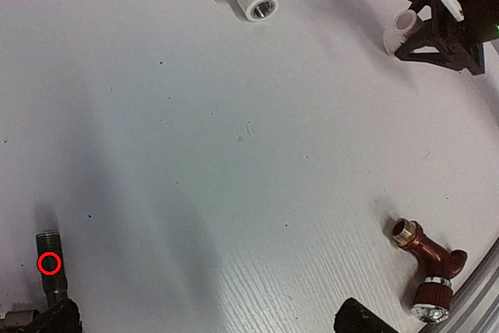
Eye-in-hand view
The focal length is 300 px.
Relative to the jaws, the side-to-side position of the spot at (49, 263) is 4.6 inches left.
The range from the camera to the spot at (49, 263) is 7.4 inches.
